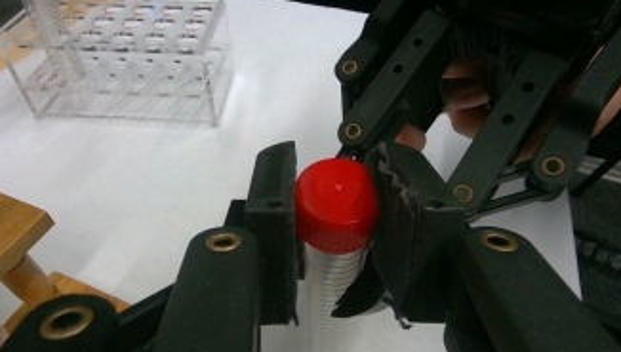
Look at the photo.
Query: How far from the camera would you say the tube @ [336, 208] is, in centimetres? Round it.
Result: Roughly 8 cm.
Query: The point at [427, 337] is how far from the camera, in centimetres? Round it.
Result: It's 22 cm away.
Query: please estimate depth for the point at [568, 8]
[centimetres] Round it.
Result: It's 11 cm away.
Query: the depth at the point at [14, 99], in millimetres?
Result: The camera is 351 mm from the point at [14, 99].
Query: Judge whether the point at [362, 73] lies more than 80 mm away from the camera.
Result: yes
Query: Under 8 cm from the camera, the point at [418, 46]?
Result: no
